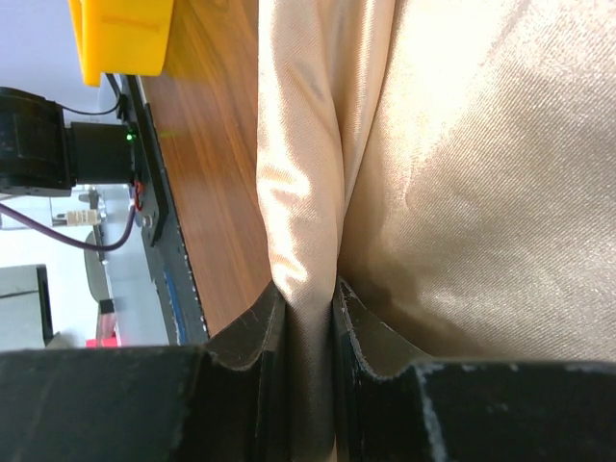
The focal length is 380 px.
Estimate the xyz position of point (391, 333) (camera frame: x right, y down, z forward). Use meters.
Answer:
(0.018, 0.022, 0.088)

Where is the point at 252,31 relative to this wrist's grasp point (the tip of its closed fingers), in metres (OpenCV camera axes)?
(-0.030, -0.121, 0.039)

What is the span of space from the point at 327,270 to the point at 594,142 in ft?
0.234

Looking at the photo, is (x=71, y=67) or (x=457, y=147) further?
(x=71, y=67)

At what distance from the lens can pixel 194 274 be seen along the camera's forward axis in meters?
0.316

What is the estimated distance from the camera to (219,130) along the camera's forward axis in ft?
0.780

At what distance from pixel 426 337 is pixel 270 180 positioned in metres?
0.068

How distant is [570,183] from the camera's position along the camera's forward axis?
0.265 ft

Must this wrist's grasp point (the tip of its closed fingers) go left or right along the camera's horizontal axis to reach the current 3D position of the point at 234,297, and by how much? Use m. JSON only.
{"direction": "left", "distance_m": 0.052}

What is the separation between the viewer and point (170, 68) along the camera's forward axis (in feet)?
1.019

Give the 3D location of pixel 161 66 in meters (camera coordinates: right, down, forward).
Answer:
(-0.134, -0.148, 0.325)

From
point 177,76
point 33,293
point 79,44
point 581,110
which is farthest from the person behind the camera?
point 33,293

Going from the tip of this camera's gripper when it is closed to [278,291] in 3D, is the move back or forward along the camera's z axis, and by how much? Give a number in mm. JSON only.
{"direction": "back", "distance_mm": 28}

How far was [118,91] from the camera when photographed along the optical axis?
415 mm

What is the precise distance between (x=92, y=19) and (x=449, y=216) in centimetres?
29.5

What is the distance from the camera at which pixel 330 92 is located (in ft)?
0.407

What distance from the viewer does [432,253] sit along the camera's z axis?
0.113 meters

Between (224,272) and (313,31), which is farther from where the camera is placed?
(224,272)

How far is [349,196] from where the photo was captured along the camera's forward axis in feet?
0.442

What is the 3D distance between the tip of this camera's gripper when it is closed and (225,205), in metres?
0.115

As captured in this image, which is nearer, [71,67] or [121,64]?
[121,64]

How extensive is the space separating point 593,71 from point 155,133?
0.371m

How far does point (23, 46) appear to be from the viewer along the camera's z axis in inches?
21.77

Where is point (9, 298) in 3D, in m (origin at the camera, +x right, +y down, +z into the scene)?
(-1.814, 0.365, 2.212)

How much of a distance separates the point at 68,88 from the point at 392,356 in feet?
2.486

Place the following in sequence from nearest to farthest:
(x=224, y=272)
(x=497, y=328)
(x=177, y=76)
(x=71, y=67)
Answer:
(x=497, y=328)
(x=224, y=272)
(x=177, y=76)
(x=71, y=67)

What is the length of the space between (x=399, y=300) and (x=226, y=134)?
0.156 m
